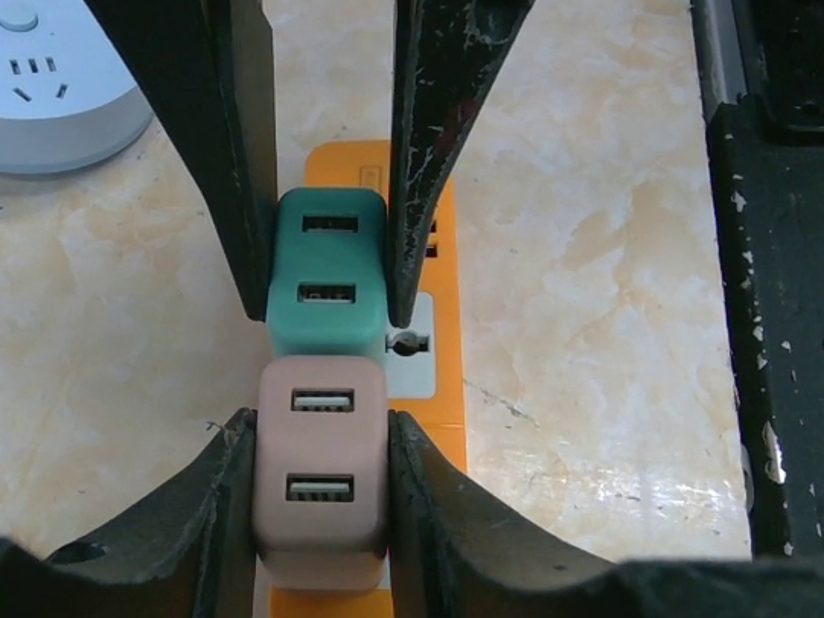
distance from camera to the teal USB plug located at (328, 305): 13.9 cm
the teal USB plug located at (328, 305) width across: 2.3 cm
